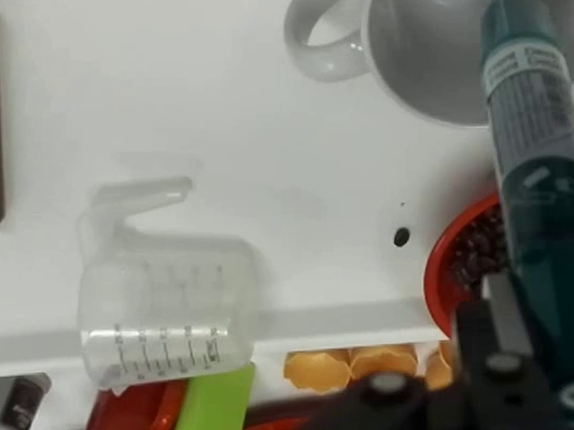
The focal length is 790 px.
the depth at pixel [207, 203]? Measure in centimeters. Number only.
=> 46.5
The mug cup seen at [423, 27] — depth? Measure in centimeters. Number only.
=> 31.4
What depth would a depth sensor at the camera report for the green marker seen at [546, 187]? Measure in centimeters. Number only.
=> 16.4
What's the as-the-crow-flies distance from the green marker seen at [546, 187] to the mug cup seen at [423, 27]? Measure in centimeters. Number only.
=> 16.6
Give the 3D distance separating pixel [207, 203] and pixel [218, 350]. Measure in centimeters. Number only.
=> 8.4
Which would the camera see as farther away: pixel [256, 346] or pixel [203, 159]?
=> pixel [256, 346]
